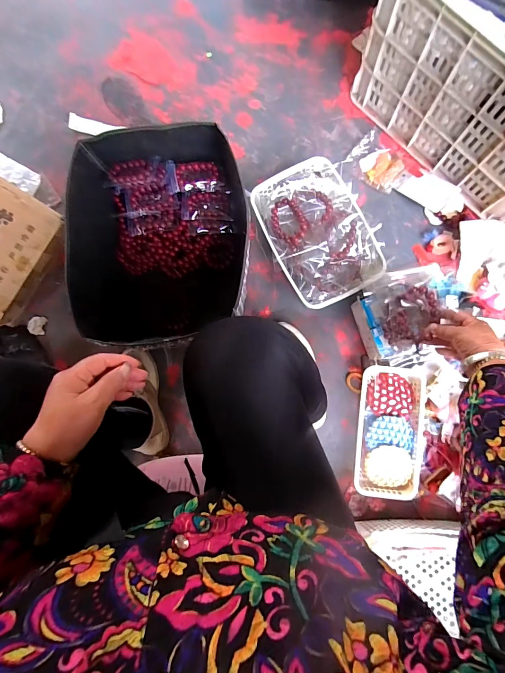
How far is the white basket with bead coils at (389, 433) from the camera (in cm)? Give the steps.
Opposite edges: (399, 367), (386, 499)
True size: about 28.7 cm
Size in the image = sqrt((399 - 386)^2 + (499 - 367)^2) = 133 px
Focal length: about 330 px
Distance from the camera = focal length * true size / size in the image = 330 * 28.7 / 133 = 71.2 cm
